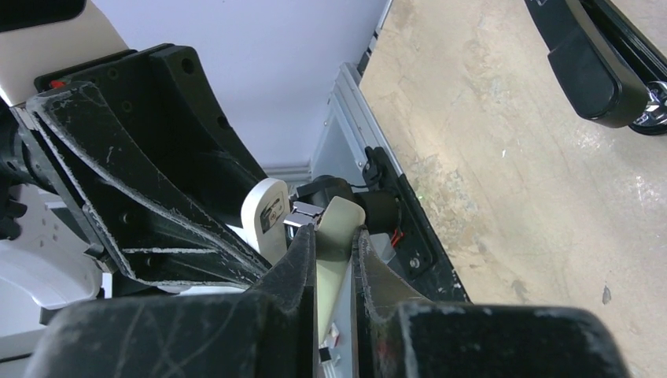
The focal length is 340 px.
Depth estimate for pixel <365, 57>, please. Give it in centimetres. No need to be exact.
About 59 centimetres

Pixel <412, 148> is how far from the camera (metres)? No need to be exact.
About 0.47 metres

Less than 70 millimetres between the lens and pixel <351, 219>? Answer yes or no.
No

